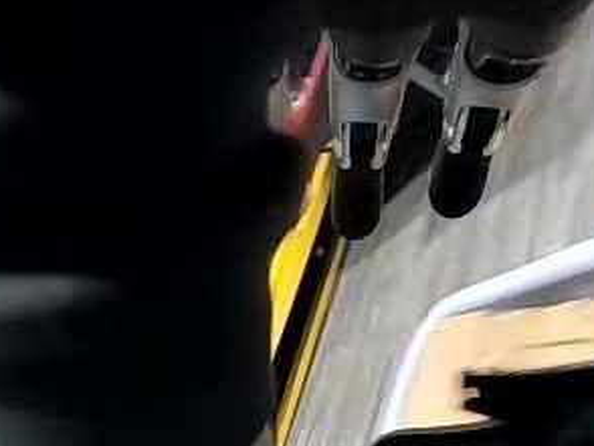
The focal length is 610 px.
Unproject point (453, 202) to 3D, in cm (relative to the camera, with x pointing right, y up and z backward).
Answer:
(4.6, 0.6, -18.3)

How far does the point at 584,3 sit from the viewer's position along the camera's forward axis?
9.4 centimetres

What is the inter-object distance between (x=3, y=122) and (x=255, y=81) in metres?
0.024

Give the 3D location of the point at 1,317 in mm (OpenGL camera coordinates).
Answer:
(-30, -10, -62)

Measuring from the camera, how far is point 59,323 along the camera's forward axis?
6.7 centimetres

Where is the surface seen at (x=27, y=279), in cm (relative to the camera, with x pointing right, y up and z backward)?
(-2.7, -0.6, -6.1)

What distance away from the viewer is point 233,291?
0.263 ft

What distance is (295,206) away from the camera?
8.3 cm

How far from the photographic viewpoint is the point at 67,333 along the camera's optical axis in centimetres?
6.9

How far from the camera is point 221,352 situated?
85 mm

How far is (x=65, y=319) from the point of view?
0.067m

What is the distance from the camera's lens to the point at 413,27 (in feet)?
0.308

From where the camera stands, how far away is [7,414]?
7.7 cm
